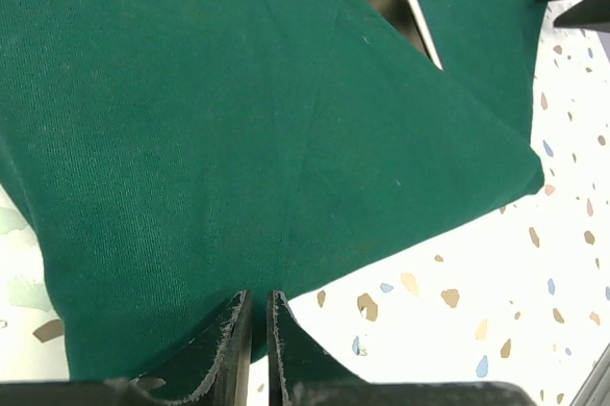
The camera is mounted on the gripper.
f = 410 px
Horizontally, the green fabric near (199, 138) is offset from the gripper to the left.
